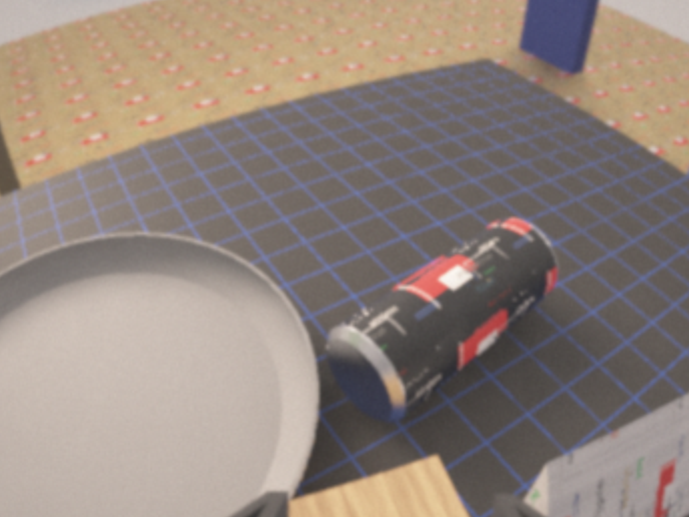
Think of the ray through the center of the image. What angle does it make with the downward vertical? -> About 49 degrees
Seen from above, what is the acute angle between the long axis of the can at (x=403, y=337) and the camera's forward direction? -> About 48 degrees
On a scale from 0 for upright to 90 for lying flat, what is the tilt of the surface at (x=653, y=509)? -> About 31 degrees
